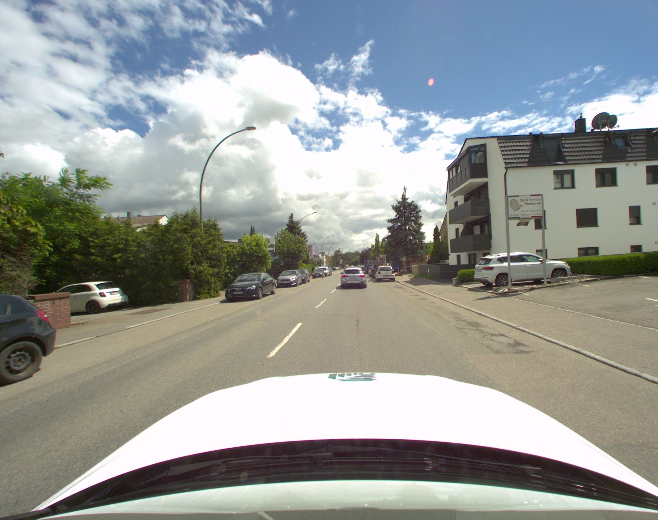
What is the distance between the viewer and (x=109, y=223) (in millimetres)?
18920

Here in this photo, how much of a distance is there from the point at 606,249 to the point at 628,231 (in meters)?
2.03

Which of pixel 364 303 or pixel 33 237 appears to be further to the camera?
pixel 364 303

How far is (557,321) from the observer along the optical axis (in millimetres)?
6583

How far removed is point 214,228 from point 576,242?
973 inches

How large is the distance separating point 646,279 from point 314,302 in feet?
43.0

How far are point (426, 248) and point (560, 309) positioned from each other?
1403 inches

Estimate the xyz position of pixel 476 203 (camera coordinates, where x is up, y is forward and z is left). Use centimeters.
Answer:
(453, 2266, -1195)

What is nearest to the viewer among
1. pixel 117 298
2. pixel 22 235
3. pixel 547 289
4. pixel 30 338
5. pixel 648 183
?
pixel 30 338

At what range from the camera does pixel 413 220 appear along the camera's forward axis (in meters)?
40.8

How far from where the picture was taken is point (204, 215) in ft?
60.8

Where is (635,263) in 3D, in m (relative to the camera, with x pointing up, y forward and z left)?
(-0.15, 11.39, -12.97)

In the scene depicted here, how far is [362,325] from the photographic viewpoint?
298 inches

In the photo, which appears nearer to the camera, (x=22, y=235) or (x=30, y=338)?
(x=30, y=338)

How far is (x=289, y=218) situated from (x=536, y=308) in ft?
170

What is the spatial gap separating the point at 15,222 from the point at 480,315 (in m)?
13.3

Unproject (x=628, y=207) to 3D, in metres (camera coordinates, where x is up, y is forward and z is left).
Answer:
(3.70, 19.24, -21.36)

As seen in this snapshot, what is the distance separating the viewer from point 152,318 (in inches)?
422

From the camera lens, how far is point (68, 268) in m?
17.0

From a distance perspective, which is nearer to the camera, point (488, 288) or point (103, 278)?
point (488, 288)

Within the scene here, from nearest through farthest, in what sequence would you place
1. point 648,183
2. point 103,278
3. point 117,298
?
point 117,298 < point 103,278 < point 648,183

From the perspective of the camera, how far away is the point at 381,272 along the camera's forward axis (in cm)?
2631

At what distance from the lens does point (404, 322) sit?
301 inches
